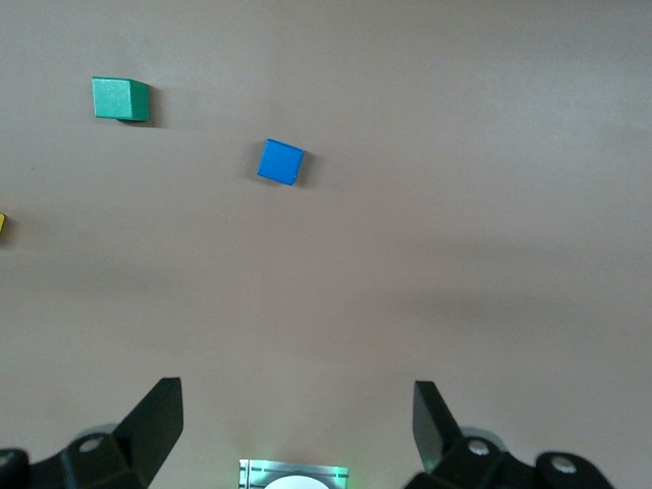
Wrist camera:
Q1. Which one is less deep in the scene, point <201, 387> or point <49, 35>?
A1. point <49, 35>

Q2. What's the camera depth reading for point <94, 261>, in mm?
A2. 602mm

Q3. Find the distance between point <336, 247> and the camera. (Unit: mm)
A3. 599mm

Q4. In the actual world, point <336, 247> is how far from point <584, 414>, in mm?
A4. 530mm

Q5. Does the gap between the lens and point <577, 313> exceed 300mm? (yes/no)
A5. yes

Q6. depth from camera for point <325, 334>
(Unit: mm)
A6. 637mm

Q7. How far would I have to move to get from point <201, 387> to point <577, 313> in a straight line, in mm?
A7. 630mm

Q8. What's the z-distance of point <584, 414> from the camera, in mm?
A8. 681mm

